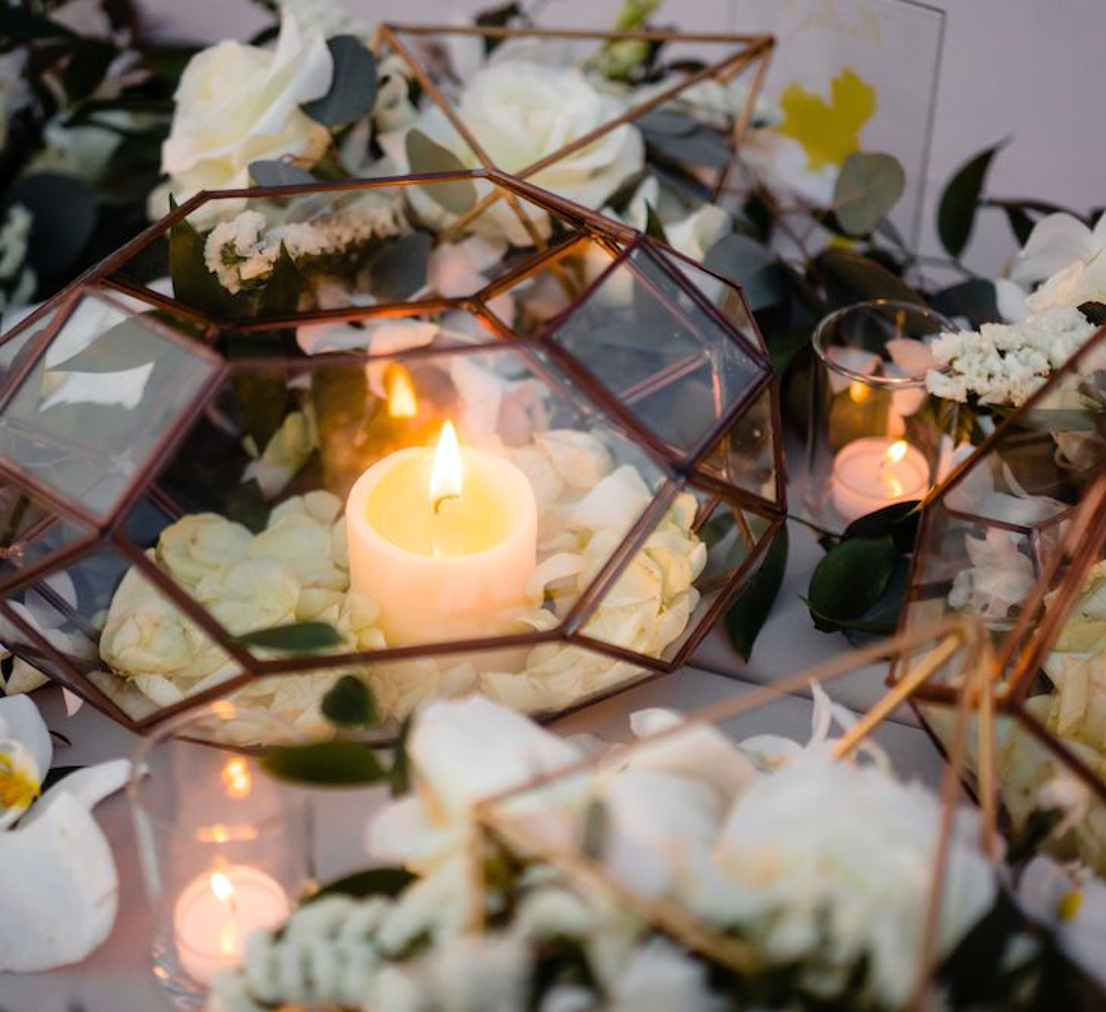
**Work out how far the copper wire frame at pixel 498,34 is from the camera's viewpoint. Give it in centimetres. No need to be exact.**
approximately 88 cm

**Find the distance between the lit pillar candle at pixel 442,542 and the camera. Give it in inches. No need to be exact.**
approximately 29 in

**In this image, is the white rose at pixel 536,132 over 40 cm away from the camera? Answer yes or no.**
yes

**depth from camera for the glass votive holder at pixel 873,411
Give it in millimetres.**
approximately 836 mm

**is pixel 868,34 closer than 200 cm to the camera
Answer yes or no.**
yes

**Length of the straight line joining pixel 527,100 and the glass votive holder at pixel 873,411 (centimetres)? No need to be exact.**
approximately 20 cm

